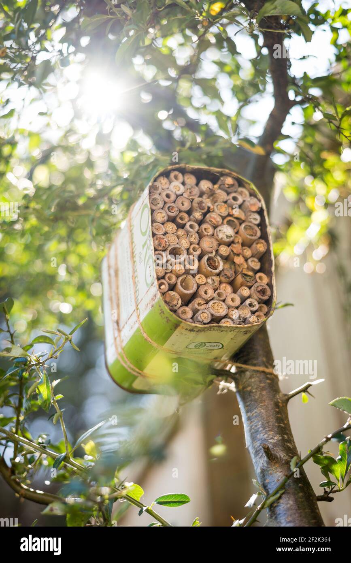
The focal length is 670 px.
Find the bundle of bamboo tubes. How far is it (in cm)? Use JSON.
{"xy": [209, 249], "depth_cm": 61.9}
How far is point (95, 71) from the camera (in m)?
0.714
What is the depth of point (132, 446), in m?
0.509
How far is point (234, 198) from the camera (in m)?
0.656
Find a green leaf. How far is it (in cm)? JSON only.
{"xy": [44, 392], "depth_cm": 59.0}
